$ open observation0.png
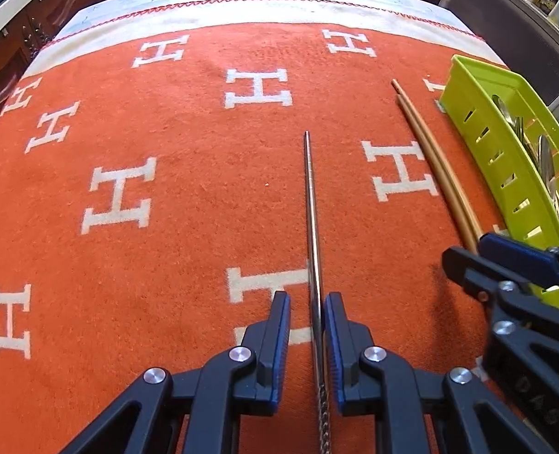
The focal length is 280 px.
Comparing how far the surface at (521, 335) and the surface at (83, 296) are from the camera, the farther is the surface at (83, 296).
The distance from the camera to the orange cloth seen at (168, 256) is 0.134 metres.
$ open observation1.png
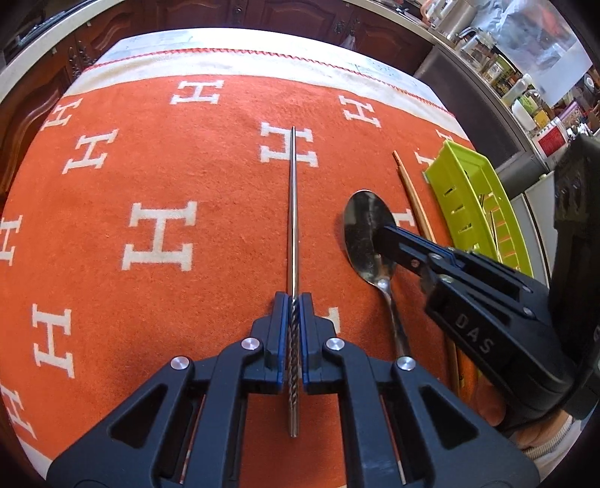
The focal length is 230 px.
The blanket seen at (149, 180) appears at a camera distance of 0.133 metres.
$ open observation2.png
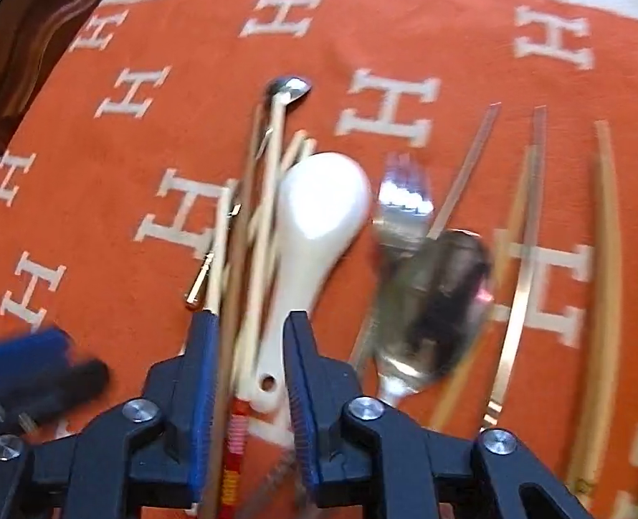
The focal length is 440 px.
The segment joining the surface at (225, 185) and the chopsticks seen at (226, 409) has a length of 0.111 metres.
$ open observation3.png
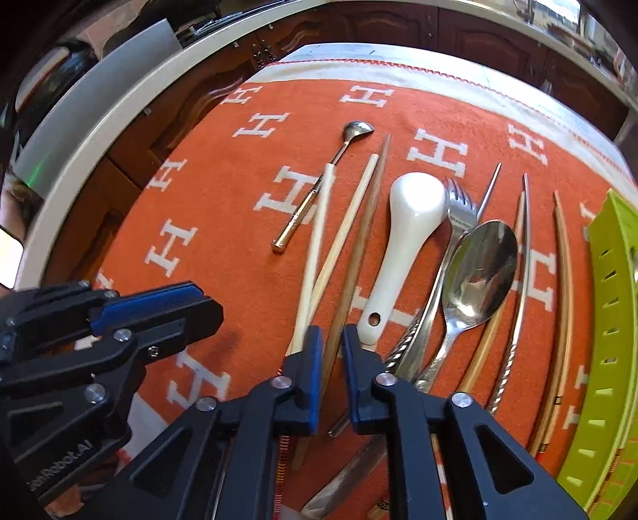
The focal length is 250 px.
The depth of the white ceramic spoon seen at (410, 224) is 0.127 metres.
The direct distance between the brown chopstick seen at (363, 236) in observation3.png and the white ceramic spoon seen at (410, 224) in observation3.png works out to 0.030 metres.
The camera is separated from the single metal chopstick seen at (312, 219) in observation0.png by 0.145 metres.
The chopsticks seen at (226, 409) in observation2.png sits 0.173 metres from the camera.
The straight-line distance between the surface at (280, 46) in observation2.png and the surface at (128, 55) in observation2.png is 0.127 metres.
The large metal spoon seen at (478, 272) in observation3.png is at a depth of 0.110 metres.
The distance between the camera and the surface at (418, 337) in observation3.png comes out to 0.116 metres.
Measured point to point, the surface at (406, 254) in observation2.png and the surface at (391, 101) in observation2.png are 0.091 metres apart.
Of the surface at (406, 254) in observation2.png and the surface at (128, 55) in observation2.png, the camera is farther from the surface at (128, 55) in observation2.png.
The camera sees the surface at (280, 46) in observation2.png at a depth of 0.245 metres.
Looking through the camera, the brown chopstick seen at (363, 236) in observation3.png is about 0.144 metres away.
